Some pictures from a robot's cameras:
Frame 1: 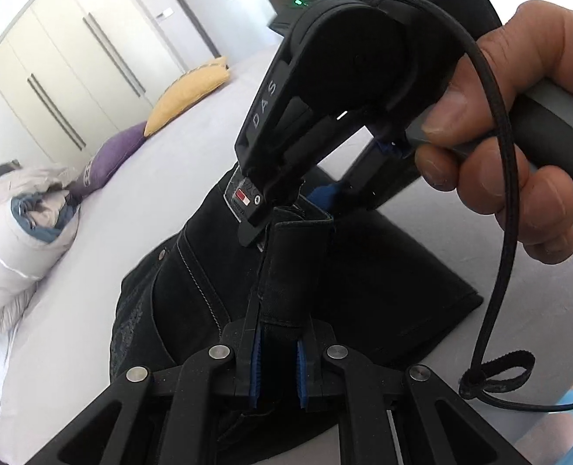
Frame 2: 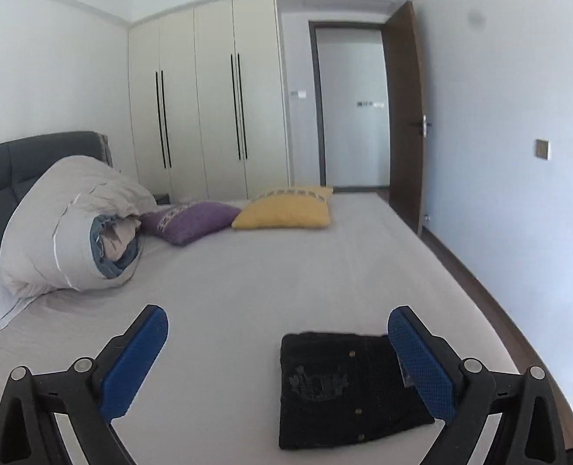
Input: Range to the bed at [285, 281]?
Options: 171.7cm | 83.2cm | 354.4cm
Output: 83.2cm
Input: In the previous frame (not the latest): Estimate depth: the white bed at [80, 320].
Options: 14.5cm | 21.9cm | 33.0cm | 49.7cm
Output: 33.0cm
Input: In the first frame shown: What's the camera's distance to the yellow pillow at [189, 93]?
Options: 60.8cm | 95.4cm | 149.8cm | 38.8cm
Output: 95.4cm
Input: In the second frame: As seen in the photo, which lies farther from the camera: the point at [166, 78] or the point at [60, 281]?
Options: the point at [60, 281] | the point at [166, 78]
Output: the point at [166, 78]
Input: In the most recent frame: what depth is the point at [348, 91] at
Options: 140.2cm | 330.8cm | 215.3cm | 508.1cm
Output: 330.8cm
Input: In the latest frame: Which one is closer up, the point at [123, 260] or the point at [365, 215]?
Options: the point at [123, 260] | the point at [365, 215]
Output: the point at [123, 260]
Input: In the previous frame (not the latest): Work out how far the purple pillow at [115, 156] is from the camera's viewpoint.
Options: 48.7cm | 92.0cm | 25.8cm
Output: 92.0cm
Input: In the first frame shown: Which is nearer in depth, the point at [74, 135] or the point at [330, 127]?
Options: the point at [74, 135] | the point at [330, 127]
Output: the point at [330, 127]
